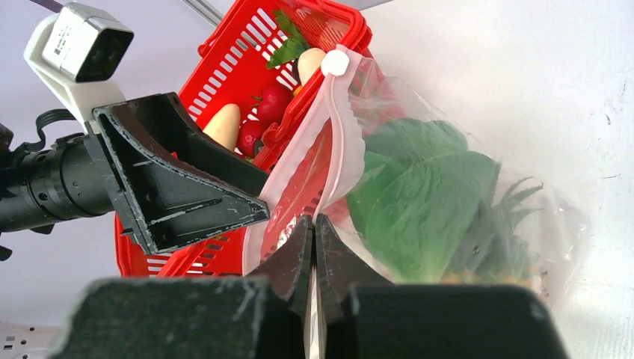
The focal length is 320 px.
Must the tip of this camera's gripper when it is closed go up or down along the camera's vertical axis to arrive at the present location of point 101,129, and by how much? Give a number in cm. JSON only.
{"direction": "up", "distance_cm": 4.9}

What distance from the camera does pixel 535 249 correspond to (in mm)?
352

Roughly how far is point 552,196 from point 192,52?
0.85m

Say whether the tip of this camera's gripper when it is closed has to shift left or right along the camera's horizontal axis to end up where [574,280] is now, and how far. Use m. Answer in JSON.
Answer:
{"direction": "right", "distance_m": 0.264}

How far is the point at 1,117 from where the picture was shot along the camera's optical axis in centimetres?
62.6

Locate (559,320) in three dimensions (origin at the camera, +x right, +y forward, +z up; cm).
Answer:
(24.6, 32.6, -14.1)

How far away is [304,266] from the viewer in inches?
3.46

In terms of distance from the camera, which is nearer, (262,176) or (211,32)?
(262,176)

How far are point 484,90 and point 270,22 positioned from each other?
37.3 centimetres

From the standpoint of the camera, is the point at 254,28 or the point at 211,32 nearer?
the point at 254,28

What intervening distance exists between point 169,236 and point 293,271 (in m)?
0.16

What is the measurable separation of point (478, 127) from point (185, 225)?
1.315 feet

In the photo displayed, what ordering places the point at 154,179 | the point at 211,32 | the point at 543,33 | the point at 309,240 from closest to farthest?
the point at 309,240 < the point at 154,179 < the point at 543,33 < the point at 211,32

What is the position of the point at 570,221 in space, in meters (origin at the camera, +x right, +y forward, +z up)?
(0.272, 0.344, -0.042)

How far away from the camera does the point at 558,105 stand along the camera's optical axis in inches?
15.38

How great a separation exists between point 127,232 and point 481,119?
0.44 metres

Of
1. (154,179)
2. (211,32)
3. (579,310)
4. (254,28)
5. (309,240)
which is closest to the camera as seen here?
(309,240)

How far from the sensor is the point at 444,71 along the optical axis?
51.1 centimetres

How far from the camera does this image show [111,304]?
0.03 metres

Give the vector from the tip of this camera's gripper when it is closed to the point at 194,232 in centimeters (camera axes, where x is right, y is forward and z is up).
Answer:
(-8.3, 7.0, -1.7)

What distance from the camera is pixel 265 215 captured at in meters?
0.22

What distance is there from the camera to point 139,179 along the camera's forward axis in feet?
0.66

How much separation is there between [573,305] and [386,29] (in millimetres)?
539

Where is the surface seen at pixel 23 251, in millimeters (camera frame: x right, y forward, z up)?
(-604, 655, -142)

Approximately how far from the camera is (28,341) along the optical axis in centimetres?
42.9

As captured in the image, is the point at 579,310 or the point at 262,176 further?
the point at 579,310

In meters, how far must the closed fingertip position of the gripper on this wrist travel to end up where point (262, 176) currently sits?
0.13
